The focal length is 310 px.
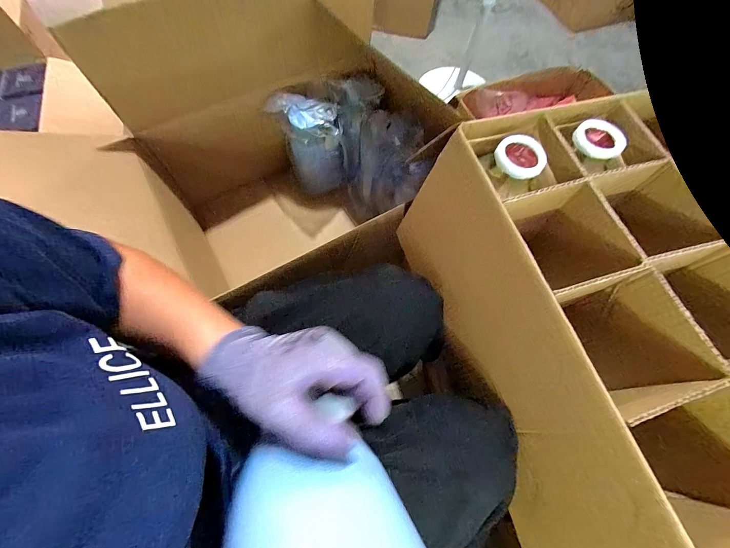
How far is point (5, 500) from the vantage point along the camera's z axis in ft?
0.442

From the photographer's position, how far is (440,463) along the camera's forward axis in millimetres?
332

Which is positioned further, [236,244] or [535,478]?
[236,244]

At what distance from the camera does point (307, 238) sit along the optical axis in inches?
36.85

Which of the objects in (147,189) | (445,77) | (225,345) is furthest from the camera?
(445,77)

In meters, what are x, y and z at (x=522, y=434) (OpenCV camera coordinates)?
(0.184, 0.188, 0.368)

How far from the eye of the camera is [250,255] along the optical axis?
932 millimetres

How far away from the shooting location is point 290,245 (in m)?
0.935

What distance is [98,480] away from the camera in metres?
0.158

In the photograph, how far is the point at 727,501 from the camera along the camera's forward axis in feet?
1.003

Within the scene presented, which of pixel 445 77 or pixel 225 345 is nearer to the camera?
pixel 225 345

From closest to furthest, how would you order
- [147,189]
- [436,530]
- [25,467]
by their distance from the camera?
1. [25,467]
2. [436,530]
3. [147,189]

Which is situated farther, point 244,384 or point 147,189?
point 147,189

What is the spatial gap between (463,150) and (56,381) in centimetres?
41.8

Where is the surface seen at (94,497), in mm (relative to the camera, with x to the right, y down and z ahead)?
(-133, 110, 154)

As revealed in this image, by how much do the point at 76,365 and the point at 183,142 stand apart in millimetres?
744

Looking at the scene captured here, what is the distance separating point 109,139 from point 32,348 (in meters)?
0.686

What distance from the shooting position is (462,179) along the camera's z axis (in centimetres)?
40.2

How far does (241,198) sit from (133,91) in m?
0.413

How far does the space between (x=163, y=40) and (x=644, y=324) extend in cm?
82.6

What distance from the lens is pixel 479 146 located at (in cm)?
42.6

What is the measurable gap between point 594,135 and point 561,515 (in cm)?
45.2

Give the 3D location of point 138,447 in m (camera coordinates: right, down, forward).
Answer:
(-0.129, 0.099, 0.179)
